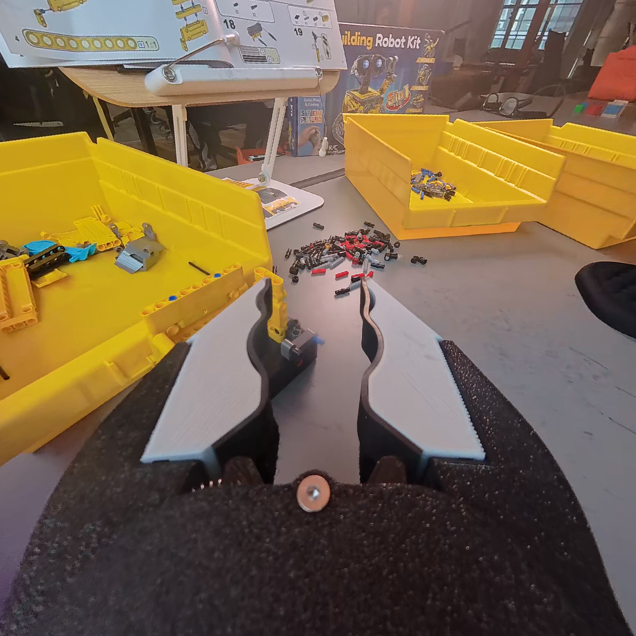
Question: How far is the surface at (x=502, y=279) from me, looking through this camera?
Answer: 0.331 metres

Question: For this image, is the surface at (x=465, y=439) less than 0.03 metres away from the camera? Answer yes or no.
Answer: No

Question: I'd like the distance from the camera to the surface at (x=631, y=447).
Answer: 0.194 metres

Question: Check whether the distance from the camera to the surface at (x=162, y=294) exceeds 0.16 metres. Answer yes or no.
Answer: Yes

